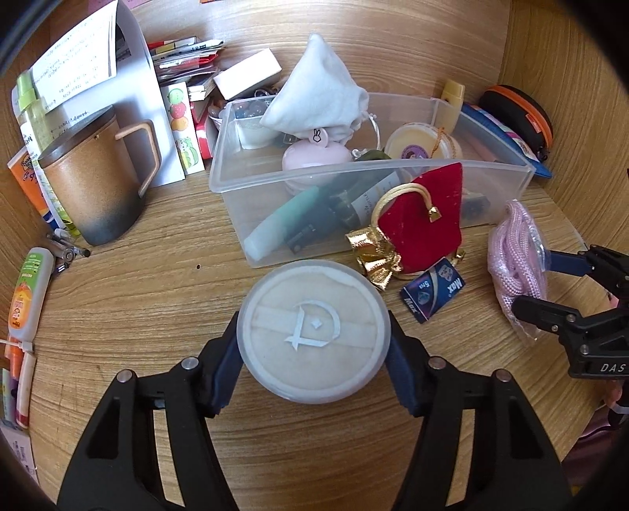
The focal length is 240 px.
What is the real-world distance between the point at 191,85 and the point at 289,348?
0.828 feet

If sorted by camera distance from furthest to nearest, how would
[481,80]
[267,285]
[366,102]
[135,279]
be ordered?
1. [481,80]
2. [366,102]
3. [135,279]
4. [267,285]

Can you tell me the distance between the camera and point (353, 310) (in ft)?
0.327

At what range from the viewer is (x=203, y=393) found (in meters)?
0.064

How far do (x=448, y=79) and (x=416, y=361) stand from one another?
421 millimetres

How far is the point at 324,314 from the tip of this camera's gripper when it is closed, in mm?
34

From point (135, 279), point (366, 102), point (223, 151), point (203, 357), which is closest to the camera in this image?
point (203, 357)

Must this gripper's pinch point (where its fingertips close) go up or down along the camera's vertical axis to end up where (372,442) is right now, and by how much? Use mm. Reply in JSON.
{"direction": "down", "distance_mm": 63}

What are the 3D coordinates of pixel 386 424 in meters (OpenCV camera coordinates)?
(0.038, 0.090, 0.101)

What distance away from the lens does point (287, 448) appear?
0.093 metres

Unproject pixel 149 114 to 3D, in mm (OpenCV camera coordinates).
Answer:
(-160, -136, 164)

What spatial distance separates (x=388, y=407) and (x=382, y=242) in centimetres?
9.3

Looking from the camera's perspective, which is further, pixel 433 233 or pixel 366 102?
pixel 366 102

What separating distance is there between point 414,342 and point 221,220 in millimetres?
173

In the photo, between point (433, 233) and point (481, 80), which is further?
point (481, 80)

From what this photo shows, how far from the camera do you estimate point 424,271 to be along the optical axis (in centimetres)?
15.7

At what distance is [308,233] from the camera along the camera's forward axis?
0.482 feet

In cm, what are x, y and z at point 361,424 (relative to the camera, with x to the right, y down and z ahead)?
(2.4, 8.9, 10.2)

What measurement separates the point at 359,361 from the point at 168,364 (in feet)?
0.374

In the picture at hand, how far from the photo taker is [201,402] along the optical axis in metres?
0.060

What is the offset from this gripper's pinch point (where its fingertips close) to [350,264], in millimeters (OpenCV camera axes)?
(25, -28, 37)

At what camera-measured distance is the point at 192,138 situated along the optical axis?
0.694 feet

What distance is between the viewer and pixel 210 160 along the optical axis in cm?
26.0

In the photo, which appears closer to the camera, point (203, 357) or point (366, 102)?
point (203, 357)

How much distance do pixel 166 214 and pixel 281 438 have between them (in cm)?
21.0

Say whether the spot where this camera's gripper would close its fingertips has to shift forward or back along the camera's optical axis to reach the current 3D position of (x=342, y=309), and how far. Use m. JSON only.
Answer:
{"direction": "back", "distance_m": 0.031}

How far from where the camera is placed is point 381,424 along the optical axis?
10.2cm
